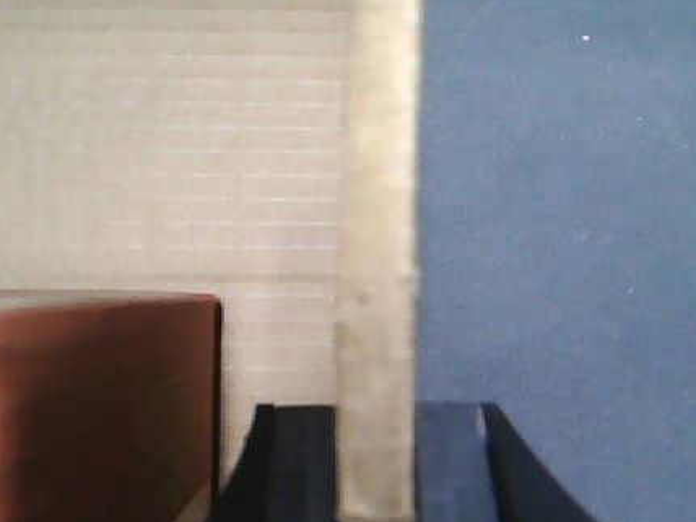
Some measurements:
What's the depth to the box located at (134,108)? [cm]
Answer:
28
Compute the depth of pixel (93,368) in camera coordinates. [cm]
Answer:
14
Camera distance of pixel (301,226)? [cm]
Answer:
28
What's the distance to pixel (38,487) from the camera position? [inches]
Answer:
5
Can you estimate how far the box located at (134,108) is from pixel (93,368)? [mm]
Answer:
153
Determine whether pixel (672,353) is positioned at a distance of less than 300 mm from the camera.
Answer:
No
